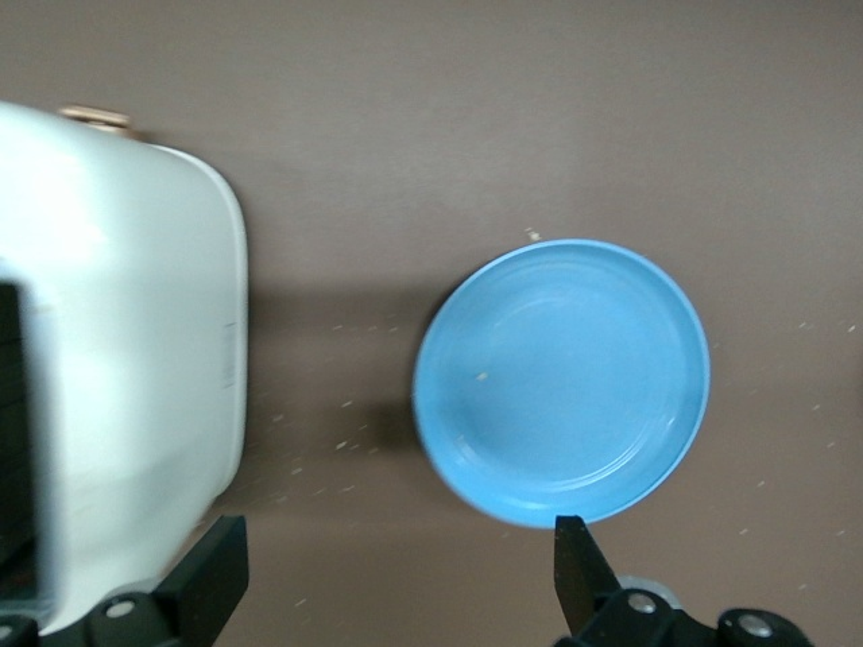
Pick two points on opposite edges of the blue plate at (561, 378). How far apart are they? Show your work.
True span ~ 19.9 cm
Edges: (414, 383), (708, 383)
Span in pixels = 708 - 414 = 294 px
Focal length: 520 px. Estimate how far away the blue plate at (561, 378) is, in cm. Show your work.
Depth = focal length * true span / span in pixels = 520 * 19.9 / 294 = 35.2 cm
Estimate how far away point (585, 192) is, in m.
0.349
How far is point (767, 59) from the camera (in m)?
0.343
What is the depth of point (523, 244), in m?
0.351
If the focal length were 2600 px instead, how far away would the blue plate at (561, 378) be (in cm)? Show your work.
Depth = focal length * true span / span in pixels = 2600 * 19.9 / 294 = 176.0 cm
